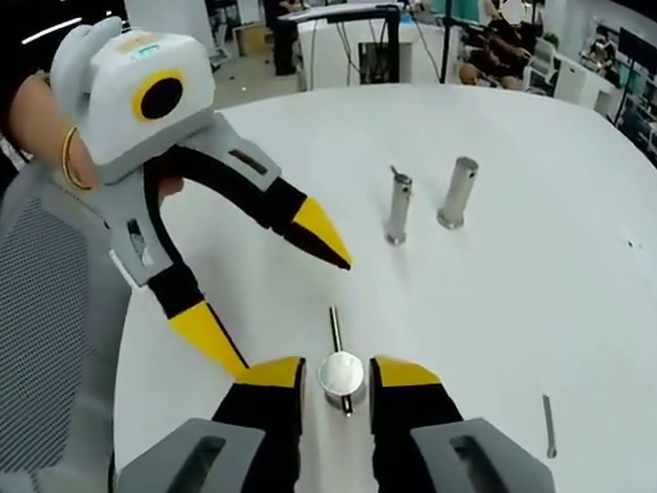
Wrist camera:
pixel 91,192 depth from viewpoint: 10.1 centimetres
pixel 258,179 camera depth: 14.7 centimetres
closer: pixel 222,51 or pixel 196,274: pixel 196,274
